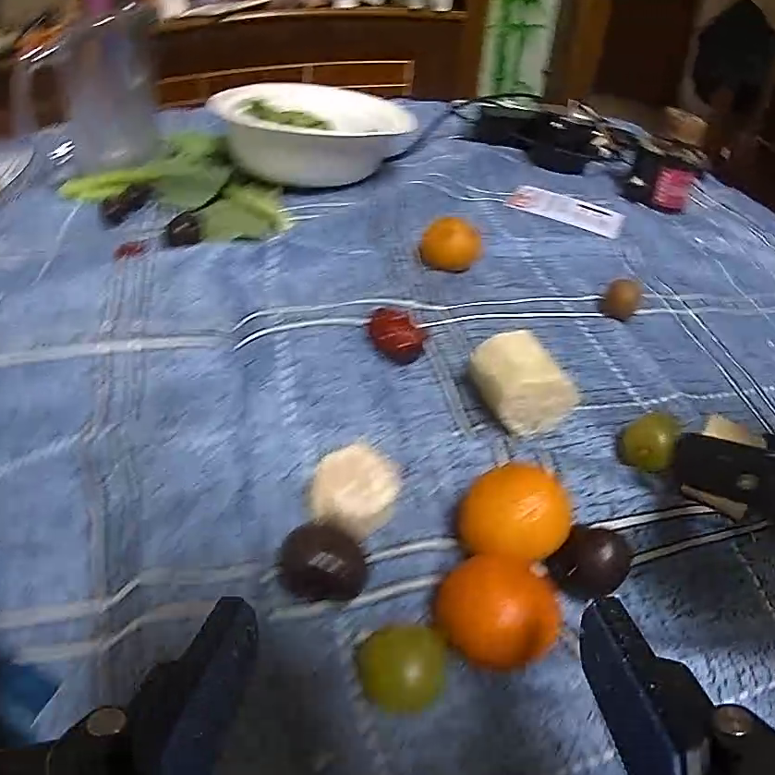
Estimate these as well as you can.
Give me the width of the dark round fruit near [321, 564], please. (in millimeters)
26 millimeters
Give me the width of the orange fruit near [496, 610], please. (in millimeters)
34 millimeters
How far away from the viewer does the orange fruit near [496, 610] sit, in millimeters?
144 millimeters
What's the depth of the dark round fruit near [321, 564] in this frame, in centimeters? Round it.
16 centimeters
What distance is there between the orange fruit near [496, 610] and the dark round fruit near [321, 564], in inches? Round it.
2 inches
